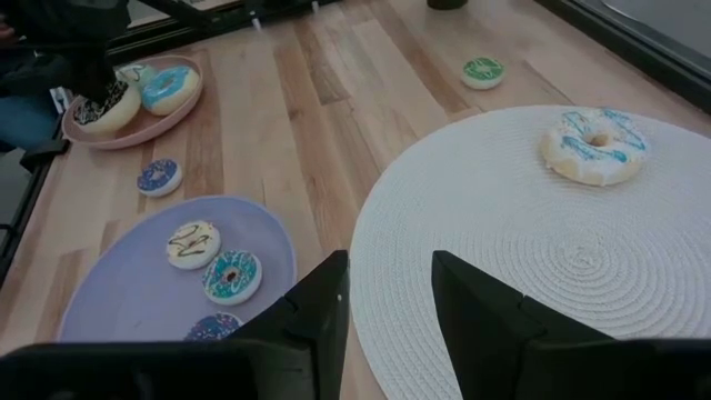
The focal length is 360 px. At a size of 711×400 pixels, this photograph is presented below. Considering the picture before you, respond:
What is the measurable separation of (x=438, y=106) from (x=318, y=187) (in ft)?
0.57

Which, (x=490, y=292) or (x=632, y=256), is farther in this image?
(x=632, y=256)

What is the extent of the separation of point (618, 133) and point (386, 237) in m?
0.22

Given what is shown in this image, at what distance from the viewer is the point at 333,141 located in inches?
16.28

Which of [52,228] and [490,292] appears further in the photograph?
[52,228]

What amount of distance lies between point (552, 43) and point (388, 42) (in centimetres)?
21.9

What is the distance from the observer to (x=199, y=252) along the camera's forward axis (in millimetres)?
320

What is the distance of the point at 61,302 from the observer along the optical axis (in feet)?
1.10

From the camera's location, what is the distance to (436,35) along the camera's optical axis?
1.720ft

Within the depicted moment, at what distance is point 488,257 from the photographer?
0.30 metres

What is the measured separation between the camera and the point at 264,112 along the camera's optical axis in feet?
1.54

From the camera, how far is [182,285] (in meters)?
0.32

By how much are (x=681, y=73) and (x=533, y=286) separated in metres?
0.30

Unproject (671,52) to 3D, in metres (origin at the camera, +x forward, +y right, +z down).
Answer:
(0.389, 0.339, -0.164)

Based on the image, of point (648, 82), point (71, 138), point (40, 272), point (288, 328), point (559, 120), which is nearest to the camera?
point (288, 328)

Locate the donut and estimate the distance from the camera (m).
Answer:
(106, 110), 0.440 m

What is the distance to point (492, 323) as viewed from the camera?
6.9 cm

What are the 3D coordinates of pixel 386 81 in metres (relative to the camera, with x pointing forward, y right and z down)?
(0.470, 0.037, -0.160)
